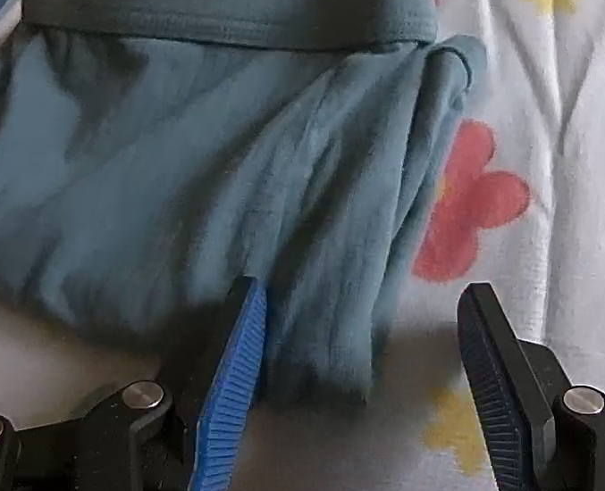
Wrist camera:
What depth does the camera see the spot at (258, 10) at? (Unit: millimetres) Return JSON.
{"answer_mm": 164}
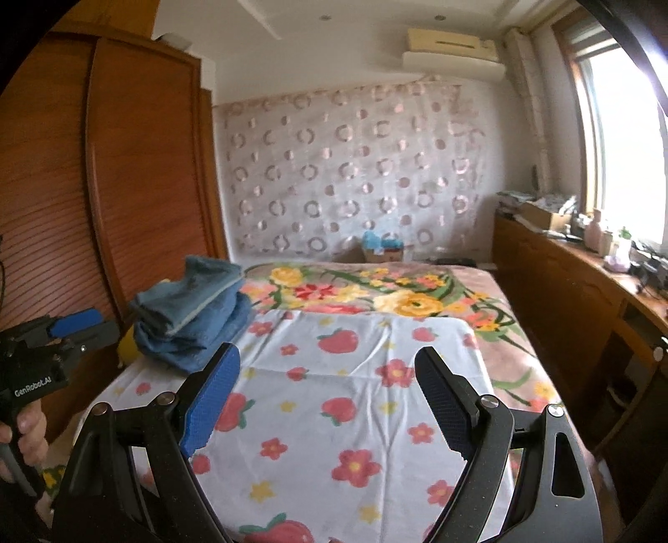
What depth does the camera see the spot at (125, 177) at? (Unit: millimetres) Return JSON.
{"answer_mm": 730}
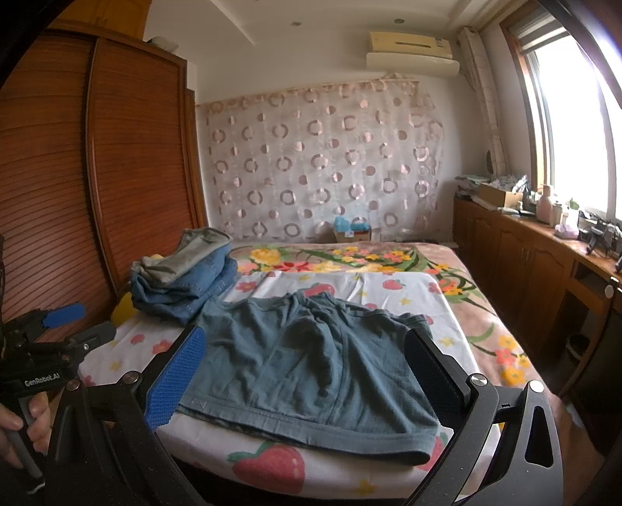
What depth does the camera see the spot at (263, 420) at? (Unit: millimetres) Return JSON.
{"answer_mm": 221}
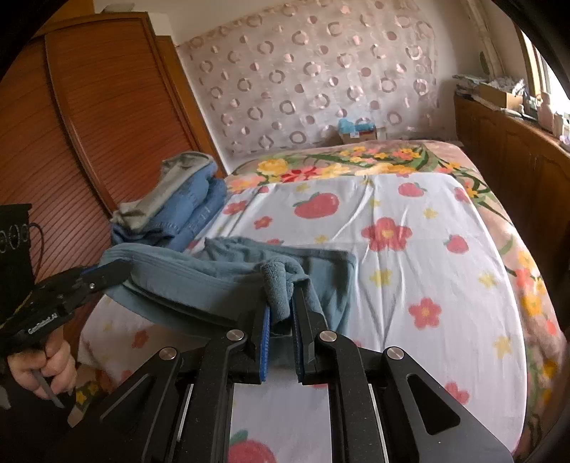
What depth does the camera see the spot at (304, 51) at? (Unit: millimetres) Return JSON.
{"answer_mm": 1369}
